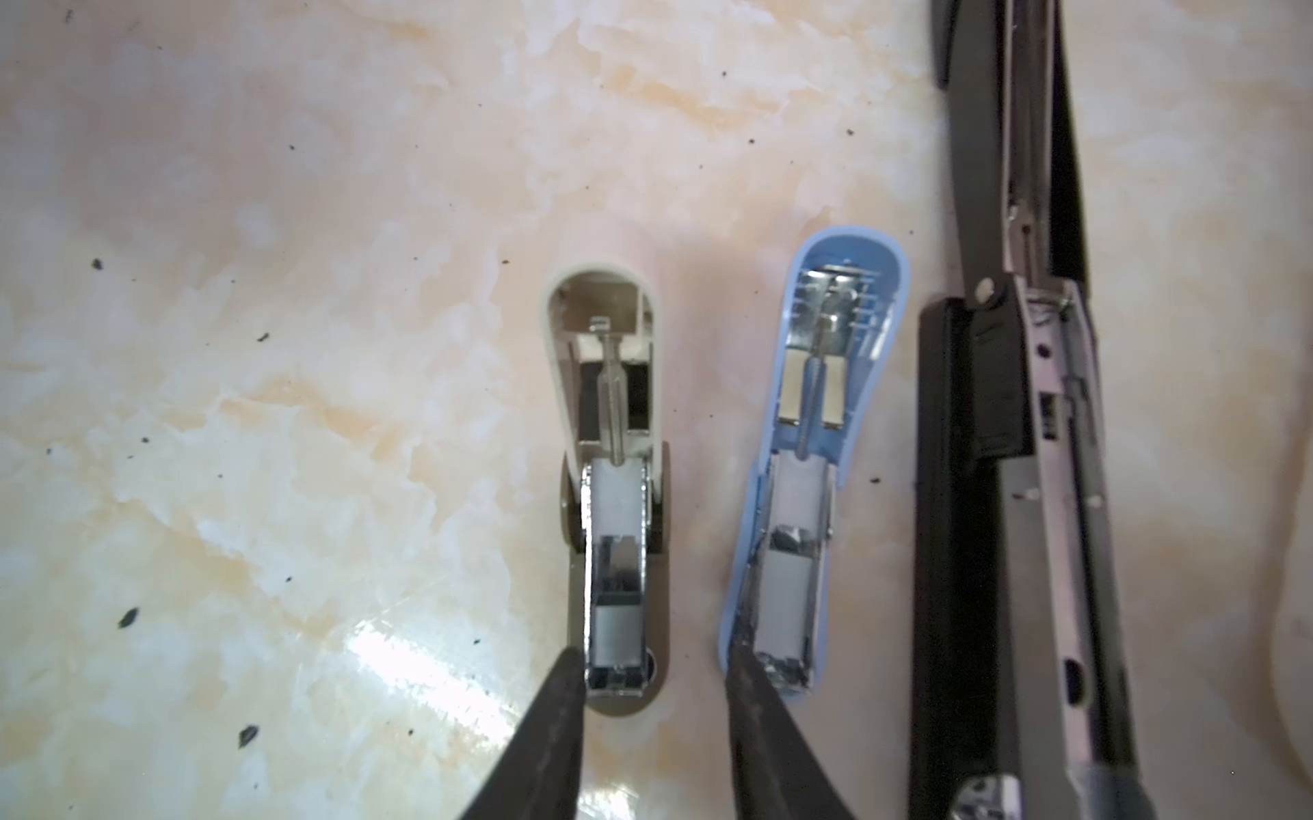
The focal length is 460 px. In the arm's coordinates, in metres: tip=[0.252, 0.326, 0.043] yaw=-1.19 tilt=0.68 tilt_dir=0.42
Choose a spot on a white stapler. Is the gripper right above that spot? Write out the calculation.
White stapler: at (614, 497)
Where the gripper would land: (650, 645)
Error right in the image ~ -0.009 m
Error up in the image ~ 0.034 m
Image right, in the arm's axes = (cos(yaw), sin(yaw)) = (cos(-1.19), sin(-1.19)) = (0.372, -0.928)
Image up, in the arm's axes = (-sin(yaw), cos(yaw)) = (0.928, 0.372)
Move = error right * image right + error up * image up = -0.009 * (0.372, -0.928) + 0.034 * (0.928, 0.372) = (0.028, 0.021) m
Goal = tip + move = (0.252, 0.326) + (0.028, 0.021) = (0.280, 0.347) m
Length of the move = sqrt(0.028**2 + 0.021**2) = 0.035 m
Lined up (within 0.02 m)? 0.035 >= 0.02, so no
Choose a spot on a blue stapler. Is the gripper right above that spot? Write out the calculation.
Blue stapler: at (795, 511)
Where the gripper would land: (650, 645)
Error right in the image ~ 0.037 m
Error up in the image ~ 0.030 m
Image right, in the arm's axes = (cos(yaw), sin(yaw)) = (cos(-1.19), sin(-1.19)) = (0.372, -0.928)
Image up, in the arm's axes = (-sin(yaw), cos(yaw)) = (0.928, 0.372)
Move = error right * image right + error up * image up = 0.037 * (0.372, -0.928) + 0.030 * (0.928, 0.372) = (0.042, -0.023) m
Goal = tip + move = (0.252, 0.326) + (0.042, -0.023) = (0.294, 0.303) m
Length of the move = sqrt(0.042**2 + (-0.023)**2) = 0.048 m
Lined up (within 0.02 m)? 0.048 >= 0.02, so no
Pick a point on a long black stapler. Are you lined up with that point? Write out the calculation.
Long black stapler: at (1023, 497)
Where the gripper would land: (650, 645)
Error right in the image ~ 0.089 m
Error up in the image ~ 0.033 m
Image right, in the arm's axes = (cos(yaw), sin(yaw)) = (cos(-1.19), sin(-1.19)) = (0.372, -0.928)
Image up, in the arm's axes = (-sin(yaw), cos(yaw)) = (0.928, 0.372)
Move = error right * image right + error up * image up = 0.089 * (0.372, -0.928) + 0.033 * (0.928, 0.372) = (0.064, -0.070) m
Goal = tip + move = (0.252, 0.326) + (0.064, -0.070) = (0.316, 0.256) m
Length of the move = sqrt(0.064**2 + (-0.070)**2) = 0.095 m
Lined up (within 0.02 m)? 0.095 >= 0.02, so no
